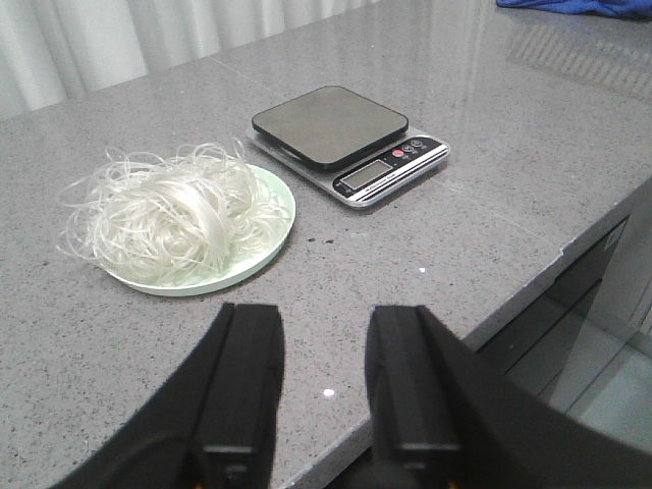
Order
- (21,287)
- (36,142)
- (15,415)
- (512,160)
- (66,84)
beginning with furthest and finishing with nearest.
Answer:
(66,84) > (36,142) > (512,160) > (21,287) > (15,415)

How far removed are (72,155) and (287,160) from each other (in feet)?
0.902

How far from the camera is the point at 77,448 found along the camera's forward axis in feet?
1.057

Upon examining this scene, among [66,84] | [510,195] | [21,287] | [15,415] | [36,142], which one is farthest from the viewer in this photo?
[66,84]

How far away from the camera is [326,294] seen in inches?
16.14

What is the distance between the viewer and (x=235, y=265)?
1.389ft

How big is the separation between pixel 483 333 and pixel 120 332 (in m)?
0.282

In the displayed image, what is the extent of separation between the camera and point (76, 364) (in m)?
0.371

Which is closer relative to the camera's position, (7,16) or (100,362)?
(100,362)

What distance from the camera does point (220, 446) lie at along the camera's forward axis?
73 mm

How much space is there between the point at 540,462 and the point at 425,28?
912mm

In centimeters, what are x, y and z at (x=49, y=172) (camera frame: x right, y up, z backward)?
(-31.8, 5.6, -57.7)

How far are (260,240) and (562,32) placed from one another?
0.688 metres

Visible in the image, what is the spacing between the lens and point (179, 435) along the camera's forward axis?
7.1cm

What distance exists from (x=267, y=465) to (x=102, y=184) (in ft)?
1.334

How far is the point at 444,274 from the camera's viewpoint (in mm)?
421

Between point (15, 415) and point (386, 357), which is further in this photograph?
point (15, 415)

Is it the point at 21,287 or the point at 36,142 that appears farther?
the point at 36,142

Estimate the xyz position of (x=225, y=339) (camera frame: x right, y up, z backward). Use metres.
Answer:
(-0.020, -0.023, -0.097)

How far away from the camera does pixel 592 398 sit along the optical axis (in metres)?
1.282

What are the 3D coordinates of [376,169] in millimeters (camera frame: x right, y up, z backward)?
(50, 53, -507)

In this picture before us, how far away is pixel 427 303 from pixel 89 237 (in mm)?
288

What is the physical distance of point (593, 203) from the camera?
19.04 inches
